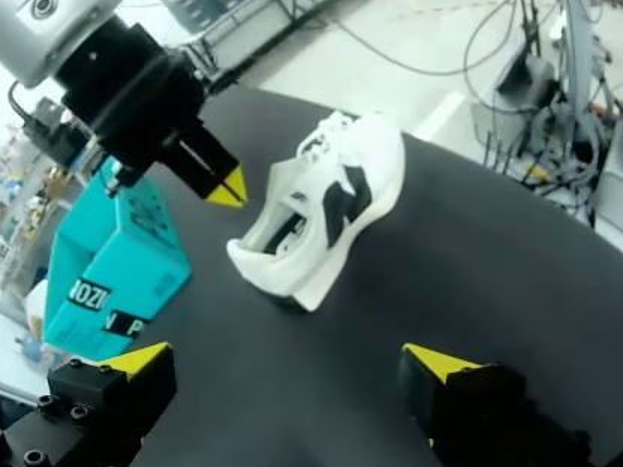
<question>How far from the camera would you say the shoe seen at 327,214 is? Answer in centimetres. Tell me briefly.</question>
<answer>Roughly 33.7 cm from the viewpoint.</answer>
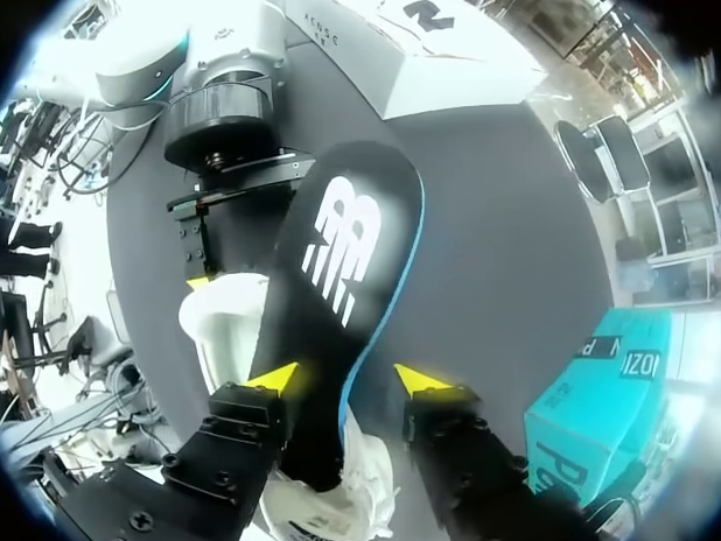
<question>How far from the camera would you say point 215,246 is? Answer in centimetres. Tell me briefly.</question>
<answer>Roughly 20.9 cm from the viewpoint.</answer>
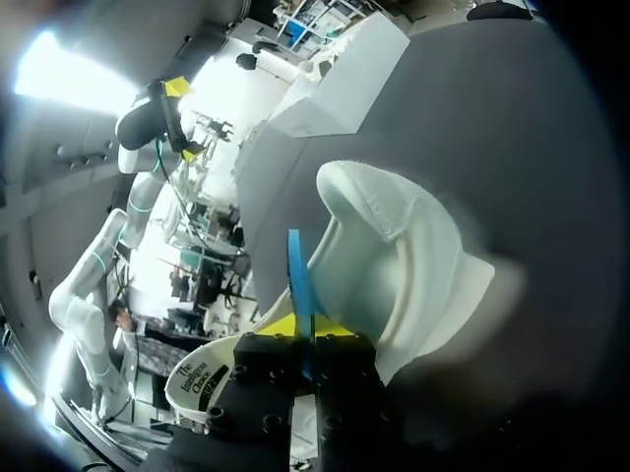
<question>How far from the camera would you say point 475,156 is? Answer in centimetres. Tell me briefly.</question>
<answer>Roughly 12.8 cm from the viewpoint.</answer>
